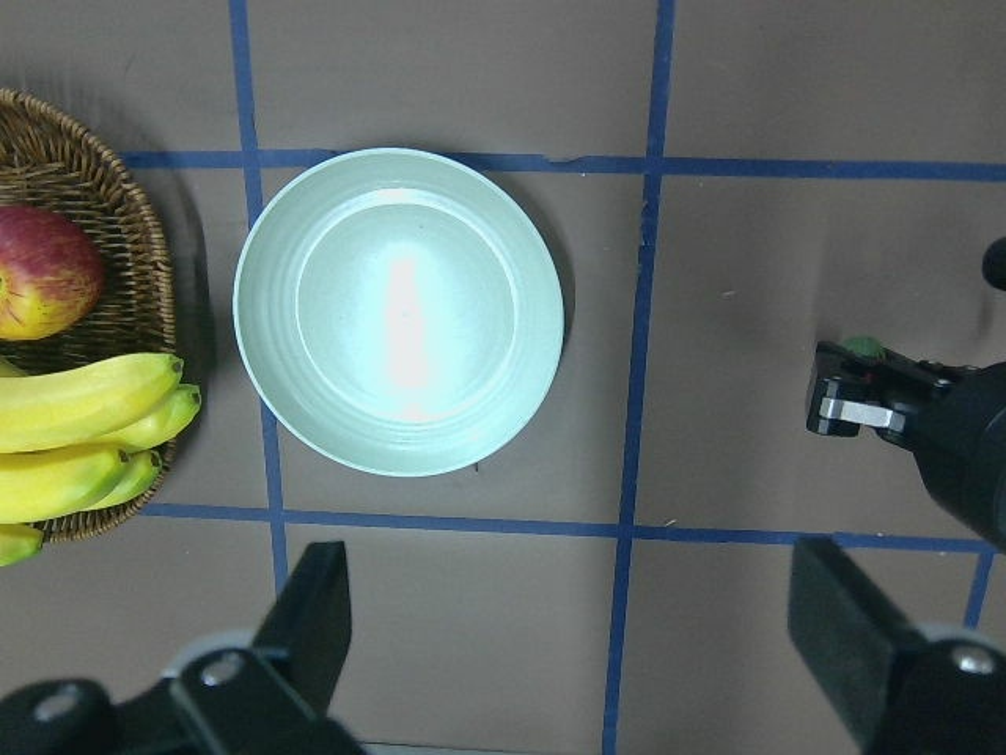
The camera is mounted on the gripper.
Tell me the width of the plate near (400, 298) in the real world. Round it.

Approximately 20 centimeters.

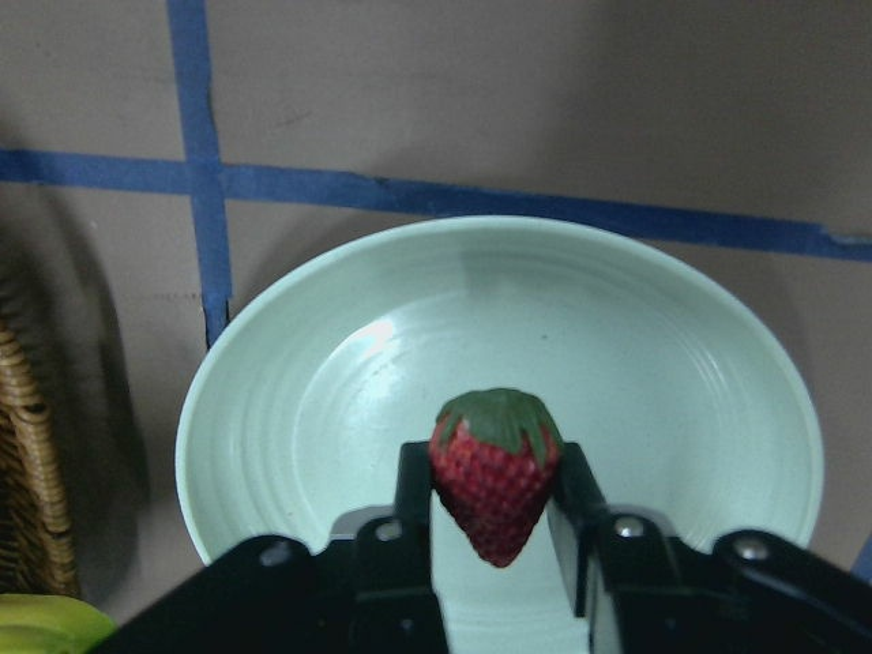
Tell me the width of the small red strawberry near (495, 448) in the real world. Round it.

Approximately 3 centimeters.

